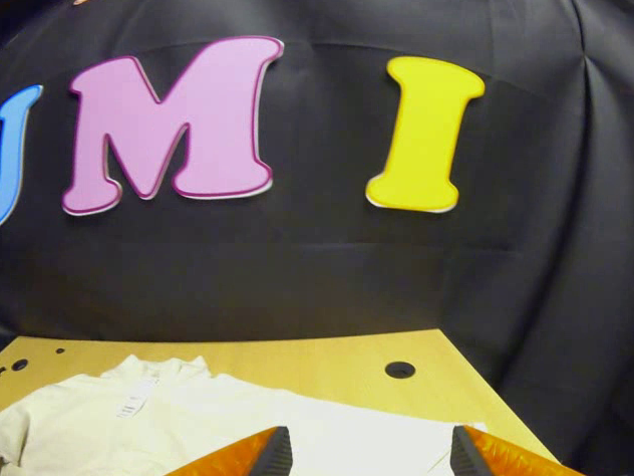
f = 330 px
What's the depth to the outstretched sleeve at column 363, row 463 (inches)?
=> Somewhere near 11.5 inches.
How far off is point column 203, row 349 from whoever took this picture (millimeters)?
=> It's 581 millimeters away.
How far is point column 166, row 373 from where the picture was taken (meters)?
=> Maybe 0.475 meters.
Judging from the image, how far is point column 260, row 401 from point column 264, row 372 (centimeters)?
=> My estimate is 9.5 centimeters.
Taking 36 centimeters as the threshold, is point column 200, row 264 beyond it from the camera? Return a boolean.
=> True
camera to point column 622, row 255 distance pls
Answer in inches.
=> Around 16.2 inches.
